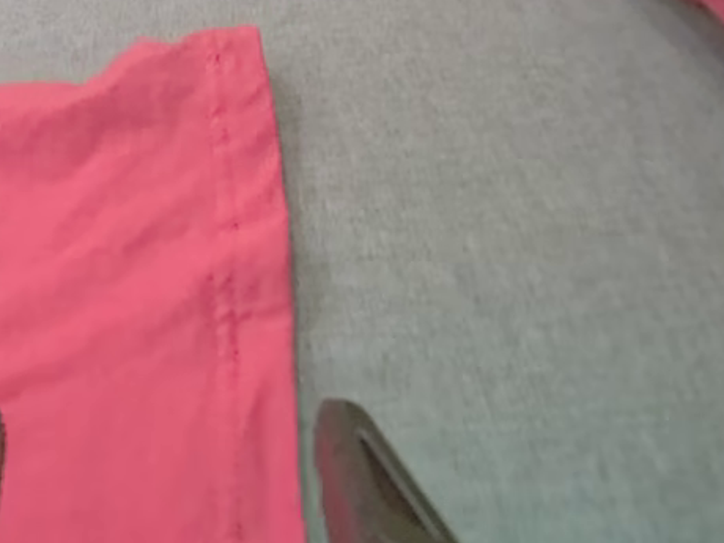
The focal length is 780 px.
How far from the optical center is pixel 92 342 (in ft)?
0.52

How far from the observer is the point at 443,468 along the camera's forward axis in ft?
0.48

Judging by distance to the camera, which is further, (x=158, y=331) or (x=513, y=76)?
(x=513, y=76)

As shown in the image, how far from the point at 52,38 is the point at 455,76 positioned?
0.13 metres

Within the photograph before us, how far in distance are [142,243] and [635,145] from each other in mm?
115

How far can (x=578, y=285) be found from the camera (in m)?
0.18

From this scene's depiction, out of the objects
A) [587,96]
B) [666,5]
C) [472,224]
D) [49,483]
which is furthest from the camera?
[666,5]

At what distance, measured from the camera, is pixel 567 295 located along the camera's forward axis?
0.571 ft

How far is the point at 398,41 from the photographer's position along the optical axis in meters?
0.24

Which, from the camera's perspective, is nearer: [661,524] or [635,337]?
[661,524]

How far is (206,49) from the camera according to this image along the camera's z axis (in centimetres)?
21.7

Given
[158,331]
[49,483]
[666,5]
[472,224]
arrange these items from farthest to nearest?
1. [666,5]
2. [472,224]
3. [158,331]
4. [49,483]

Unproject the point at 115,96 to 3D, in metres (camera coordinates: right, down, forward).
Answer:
(-0.065, -0.048, 0.205)

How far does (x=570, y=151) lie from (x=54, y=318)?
0.13 m

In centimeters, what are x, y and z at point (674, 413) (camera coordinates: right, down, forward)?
(5.5, 2.6, 15.7)

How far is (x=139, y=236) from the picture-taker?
0.589ft

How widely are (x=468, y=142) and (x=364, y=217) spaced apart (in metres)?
0.04

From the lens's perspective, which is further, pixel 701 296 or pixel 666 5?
pixel 666 5

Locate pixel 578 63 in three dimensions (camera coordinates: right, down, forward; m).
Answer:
(0.053, -0.052, 0.226)

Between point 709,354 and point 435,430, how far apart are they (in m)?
0.05

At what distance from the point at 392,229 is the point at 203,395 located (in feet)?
0.20

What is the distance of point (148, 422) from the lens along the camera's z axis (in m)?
0.14

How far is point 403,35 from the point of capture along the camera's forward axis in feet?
0.79
